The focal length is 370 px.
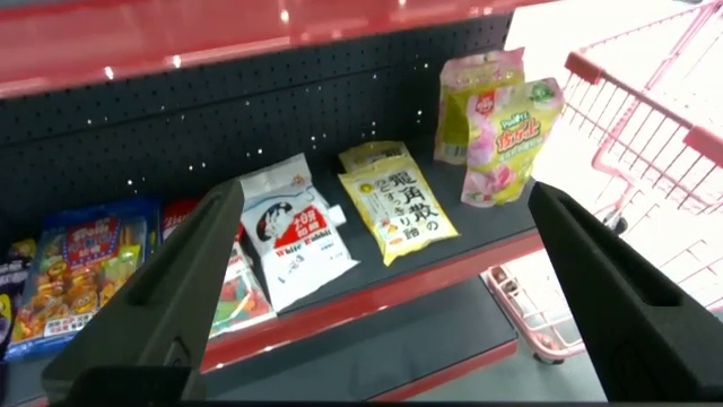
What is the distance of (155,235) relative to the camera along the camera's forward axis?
0.582 metres

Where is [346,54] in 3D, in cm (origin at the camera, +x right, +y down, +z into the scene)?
(-1.7, -24.2, 57.4)

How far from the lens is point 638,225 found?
3.616 feet

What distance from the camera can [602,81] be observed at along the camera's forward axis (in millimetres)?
553

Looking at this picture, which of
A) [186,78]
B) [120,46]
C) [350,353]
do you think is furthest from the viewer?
[350,353]

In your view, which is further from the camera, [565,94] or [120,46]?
[565,94]

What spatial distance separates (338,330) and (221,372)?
27.0 centimetres

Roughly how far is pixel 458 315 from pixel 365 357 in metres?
0.249

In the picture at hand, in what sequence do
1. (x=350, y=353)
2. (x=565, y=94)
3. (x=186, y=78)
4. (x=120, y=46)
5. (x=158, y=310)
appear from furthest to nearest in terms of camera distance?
1. (x=350, y=353)
2. (x=565, y=94)
3. (x=186, y=78)
4. (x=120, y=46)
5. (x=158, y=310)

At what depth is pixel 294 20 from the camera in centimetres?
22.1

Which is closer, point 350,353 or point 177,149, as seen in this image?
point 177,149

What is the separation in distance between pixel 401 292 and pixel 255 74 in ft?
1.280

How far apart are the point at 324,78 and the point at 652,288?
569mm

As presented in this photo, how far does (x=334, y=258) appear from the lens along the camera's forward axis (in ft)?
1.770

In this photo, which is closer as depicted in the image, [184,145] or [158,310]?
[158,310]

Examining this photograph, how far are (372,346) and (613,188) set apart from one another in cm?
82.6

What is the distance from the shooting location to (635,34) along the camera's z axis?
0.650 metres

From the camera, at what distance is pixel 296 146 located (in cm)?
66.5

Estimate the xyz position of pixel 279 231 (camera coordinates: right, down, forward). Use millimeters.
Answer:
(-114, 30, 544)

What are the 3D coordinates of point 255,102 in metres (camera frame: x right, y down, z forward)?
(-0.158, -0.169, 0.577)

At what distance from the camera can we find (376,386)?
2.651 feet

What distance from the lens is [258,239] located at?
53.8 cm

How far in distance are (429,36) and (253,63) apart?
28.7 centimetres
